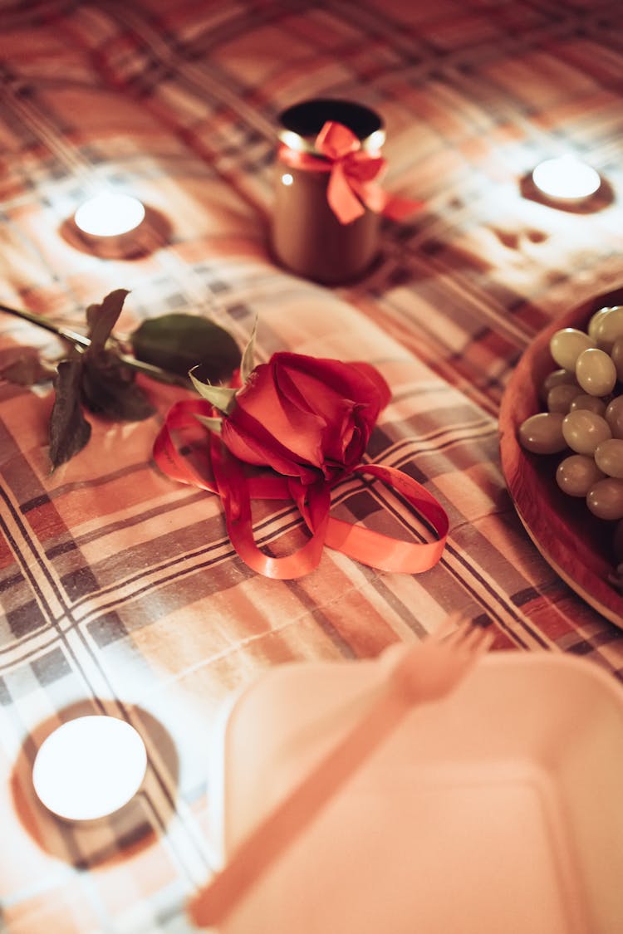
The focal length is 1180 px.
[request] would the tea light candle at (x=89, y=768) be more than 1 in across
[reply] yes
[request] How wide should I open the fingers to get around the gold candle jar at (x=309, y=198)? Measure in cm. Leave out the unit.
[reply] 5.1
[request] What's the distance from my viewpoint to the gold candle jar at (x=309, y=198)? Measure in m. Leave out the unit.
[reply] 0.567
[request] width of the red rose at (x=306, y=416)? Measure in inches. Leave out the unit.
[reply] 2.5
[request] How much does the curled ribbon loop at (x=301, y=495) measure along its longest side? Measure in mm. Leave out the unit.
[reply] 118
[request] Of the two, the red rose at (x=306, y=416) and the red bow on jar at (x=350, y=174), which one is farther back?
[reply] red bow on jar
